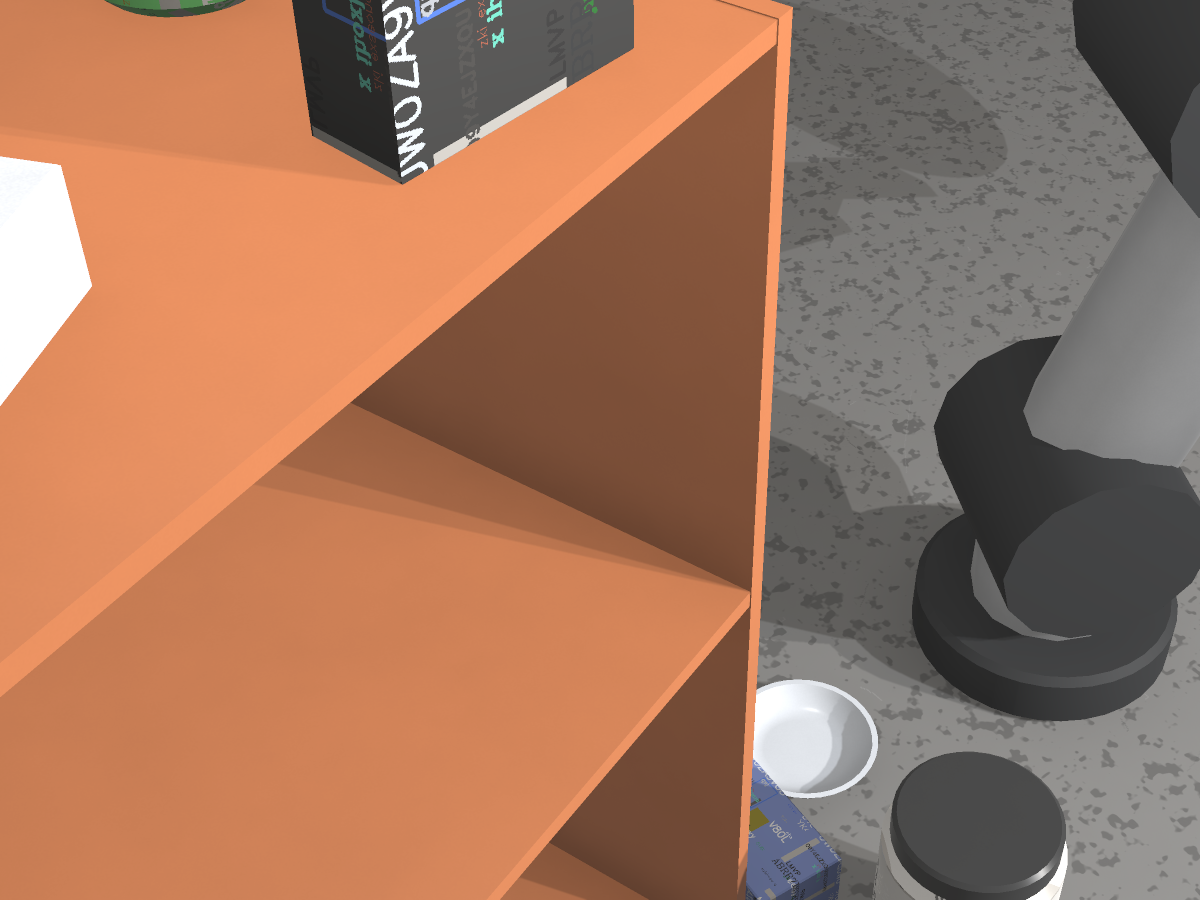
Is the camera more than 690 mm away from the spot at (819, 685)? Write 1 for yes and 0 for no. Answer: 1
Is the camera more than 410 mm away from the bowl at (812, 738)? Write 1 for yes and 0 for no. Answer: 1
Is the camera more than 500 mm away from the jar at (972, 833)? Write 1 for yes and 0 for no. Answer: 1
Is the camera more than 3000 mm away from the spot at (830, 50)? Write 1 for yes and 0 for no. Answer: 0
